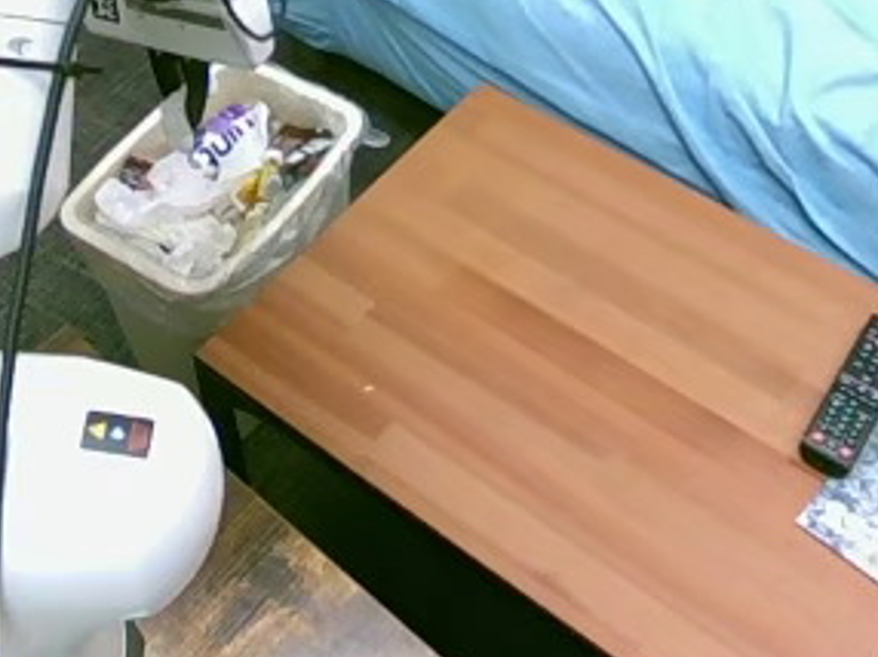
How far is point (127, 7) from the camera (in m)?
1.148
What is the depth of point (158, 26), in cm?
114.4
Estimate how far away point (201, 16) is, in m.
1.115
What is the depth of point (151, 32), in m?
1.152
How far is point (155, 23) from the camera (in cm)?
114.3
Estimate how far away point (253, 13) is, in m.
1.095
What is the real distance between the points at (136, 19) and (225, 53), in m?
0.099
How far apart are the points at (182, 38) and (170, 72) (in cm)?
5.8
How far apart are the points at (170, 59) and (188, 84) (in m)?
0.030
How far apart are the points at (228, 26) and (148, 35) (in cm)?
10.0
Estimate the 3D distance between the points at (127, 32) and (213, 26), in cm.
10.5
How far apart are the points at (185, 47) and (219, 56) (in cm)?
3.8
